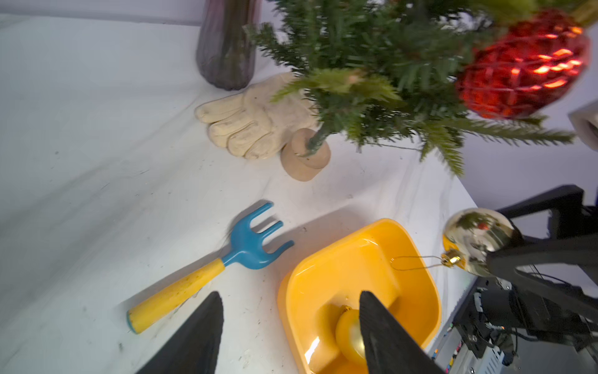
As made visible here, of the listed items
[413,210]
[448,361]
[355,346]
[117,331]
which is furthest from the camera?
[413,210]

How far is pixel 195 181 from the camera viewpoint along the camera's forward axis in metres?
0.308

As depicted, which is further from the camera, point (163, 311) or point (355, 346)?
point (355, 346)

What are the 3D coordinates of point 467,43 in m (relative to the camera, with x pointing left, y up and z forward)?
(-0.096, 0.074, 0.117)

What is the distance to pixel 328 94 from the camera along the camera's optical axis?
183 millimetres

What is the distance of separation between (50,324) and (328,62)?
1.140 ft

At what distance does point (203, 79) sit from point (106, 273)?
0.312m

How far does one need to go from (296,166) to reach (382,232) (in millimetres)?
189

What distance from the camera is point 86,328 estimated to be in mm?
210

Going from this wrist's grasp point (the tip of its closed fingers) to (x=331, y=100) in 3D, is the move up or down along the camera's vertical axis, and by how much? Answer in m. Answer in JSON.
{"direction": "up", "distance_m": 0.119}

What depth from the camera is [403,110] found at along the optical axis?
198 millimetres

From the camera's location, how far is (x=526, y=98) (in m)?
0.116

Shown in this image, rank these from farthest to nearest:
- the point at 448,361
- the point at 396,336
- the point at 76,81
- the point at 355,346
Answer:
1. the point at 448,361
2. the point at 76,81
3. the point at 355,346
4. the point at 396,336

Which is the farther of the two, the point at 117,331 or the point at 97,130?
the point at 97,130

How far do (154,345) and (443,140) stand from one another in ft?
1.162

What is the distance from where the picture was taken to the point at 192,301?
25.5cm

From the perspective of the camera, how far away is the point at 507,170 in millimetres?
575

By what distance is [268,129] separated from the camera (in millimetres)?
386

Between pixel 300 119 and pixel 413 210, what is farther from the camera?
pixel 413 210

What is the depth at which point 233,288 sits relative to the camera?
27.7cm

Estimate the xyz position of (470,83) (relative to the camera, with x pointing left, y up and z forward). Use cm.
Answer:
(-10.8, 5.8, 12.9)

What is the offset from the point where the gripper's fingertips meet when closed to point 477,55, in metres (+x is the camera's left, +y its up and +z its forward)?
(-0.106, 0.121, 0.026)

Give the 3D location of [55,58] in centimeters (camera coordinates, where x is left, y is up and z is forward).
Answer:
(33.7, 16.5, 29.4)

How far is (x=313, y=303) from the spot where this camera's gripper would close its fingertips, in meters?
0.245

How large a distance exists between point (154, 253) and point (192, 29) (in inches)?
15.94

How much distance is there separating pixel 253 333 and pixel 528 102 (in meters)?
0.323

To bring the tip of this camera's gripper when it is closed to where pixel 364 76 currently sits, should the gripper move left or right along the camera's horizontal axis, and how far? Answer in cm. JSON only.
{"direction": "right", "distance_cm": 4.8}
